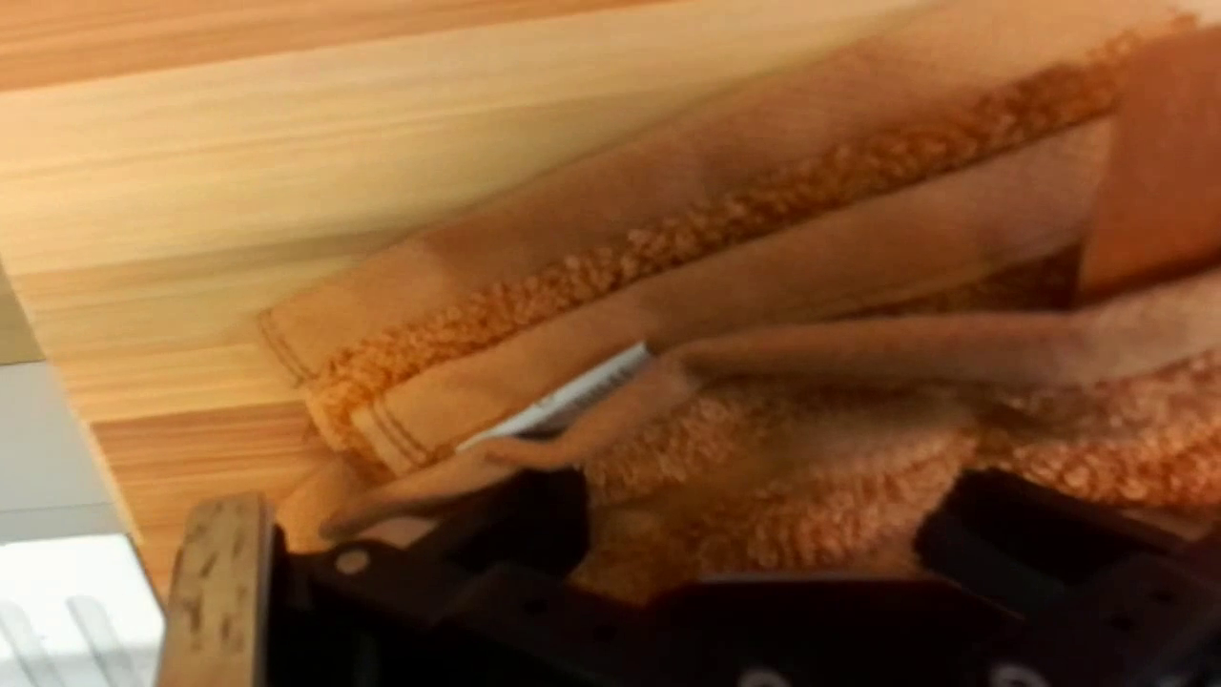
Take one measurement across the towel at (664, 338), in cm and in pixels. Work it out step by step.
Physical span ≈ 13.6 cm
Opposite edges: (311, 411), (1079, 253)
Apparent span = √((1079 − 311)² + (411 − 253)²) = 784 px
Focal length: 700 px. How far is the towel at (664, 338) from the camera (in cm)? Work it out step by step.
Depth = focal length × physical span / apparent span = 700 × 13.6 / 784 = 12.1 cm
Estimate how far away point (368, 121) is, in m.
0.112
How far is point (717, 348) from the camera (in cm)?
12.1
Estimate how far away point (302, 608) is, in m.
0.092
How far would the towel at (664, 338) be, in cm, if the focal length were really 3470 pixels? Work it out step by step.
Depth = focal length × physical span / apparent span = 3470 × 13.6 / 784 = 60.2 cm
